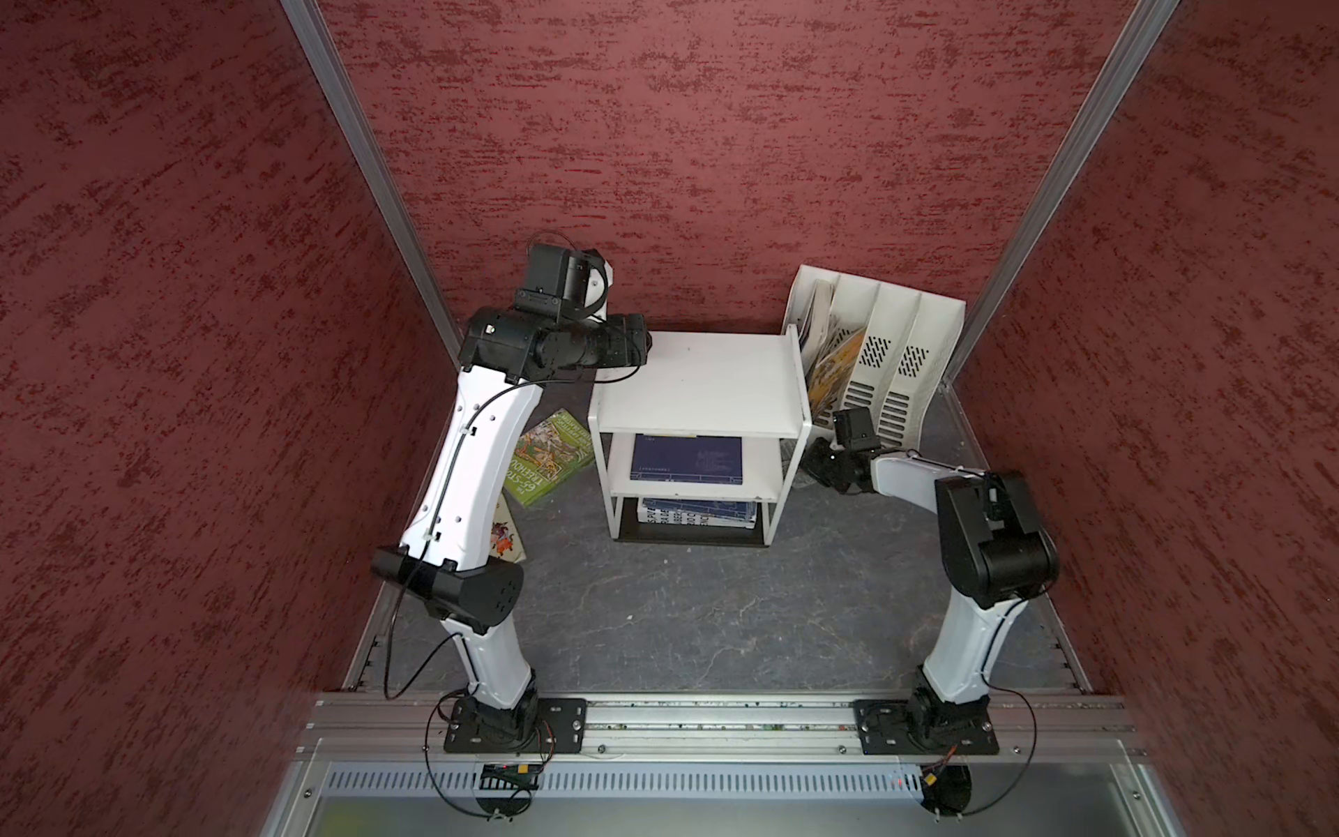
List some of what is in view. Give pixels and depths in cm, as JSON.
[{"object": "aluminium mounting rail", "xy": [616, 727], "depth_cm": 76.7}, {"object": "white ventilation grille strip", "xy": [462, 780], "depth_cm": 71.5}]
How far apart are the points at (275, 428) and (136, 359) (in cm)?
19.1
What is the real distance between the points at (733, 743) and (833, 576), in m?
0.322
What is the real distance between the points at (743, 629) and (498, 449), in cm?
57.4
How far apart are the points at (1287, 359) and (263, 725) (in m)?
1.335
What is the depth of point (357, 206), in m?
0.866
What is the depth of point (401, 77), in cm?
79.2
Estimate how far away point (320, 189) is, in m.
0.773
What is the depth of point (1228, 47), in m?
0.631
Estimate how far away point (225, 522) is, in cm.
61.8
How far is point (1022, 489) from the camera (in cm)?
55.0
